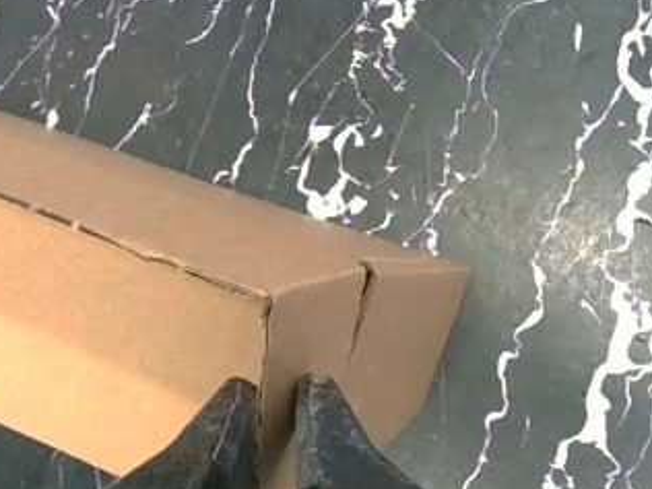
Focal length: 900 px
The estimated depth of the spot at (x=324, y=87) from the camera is 37 centimeters.
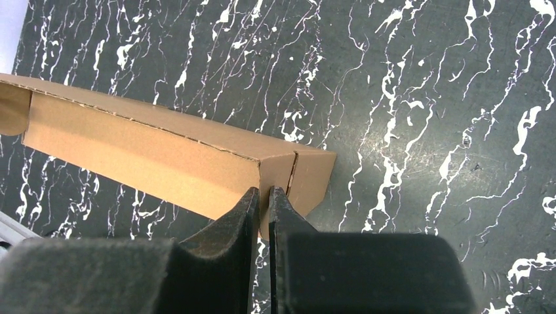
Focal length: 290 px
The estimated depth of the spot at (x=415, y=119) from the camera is 32 centimeters.
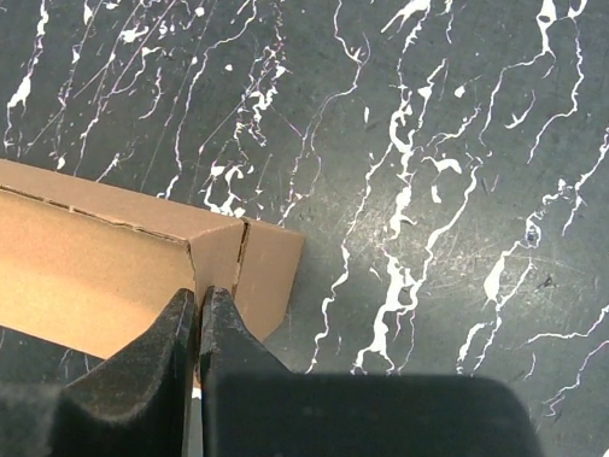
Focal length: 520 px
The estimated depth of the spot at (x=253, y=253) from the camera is 21 centimeters.
